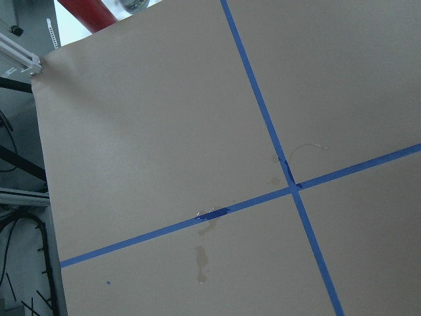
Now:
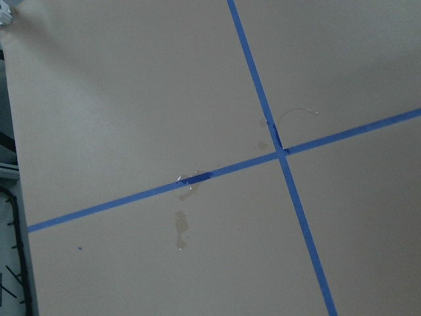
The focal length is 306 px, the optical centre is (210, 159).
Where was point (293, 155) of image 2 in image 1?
[305, 190]
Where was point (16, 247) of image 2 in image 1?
[45, 273]
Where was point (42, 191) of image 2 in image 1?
[72, 228]
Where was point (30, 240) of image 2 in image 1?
[63, 274]
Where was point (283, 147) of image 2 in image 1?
[296, 182]
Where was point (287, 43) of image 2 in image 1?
[295, 82]
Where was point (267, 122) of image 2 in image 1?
[279, 158]
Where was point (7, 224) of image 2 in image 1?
[37, 250]
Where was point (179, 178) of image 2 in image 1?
[197, 214]
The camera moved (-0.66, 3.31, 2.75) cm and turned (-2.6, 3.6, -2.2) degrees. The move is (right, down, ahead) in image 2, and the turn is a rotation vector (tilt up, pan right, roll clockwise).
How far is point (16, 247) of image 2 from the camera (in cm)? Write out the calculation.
Match in image 1: (45, 273)
Lens distortion: small
With the camera's turn undone = (45, 273) rotated by (2.6, -3.6, 2.2) degrees = (18, 254)
Shift in y = 254 - 247 = 7 px, too small to triangulate
Depth by eye ~ 131.6 cm
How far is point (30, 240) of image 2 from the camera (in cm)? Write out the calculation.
Match in image 1: (63, 274)
Lens distortion: small
With the camera's turn undone = (63, 274) rotated by (2.6, -3.6, 2.2) degrees = (37, 256)
Shift in y = 256 - 240 = 16 px
Pixels from centre = 256 - 159 = 97 px
Depth = (focal length * move down - pixels from centre * move ahead) / shift = (306 * 3.31 - 97 * 2.75) / 16 = (1012.86 - 266.75) / 16 = 746.11 / 16 = 46.6 cm
